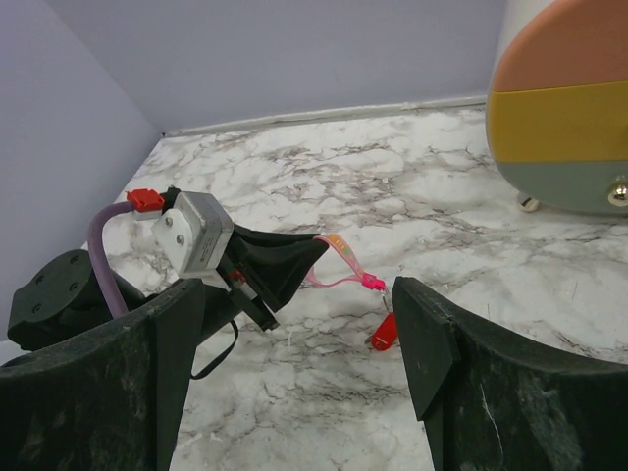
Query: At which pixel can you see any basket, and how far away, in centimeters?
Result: no basket in this image
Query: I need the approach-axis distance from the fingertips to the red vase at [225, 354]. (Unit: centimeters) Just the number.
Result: red vase not found
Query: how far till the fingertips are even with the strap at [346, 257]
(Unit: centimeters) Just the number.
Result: 14.8
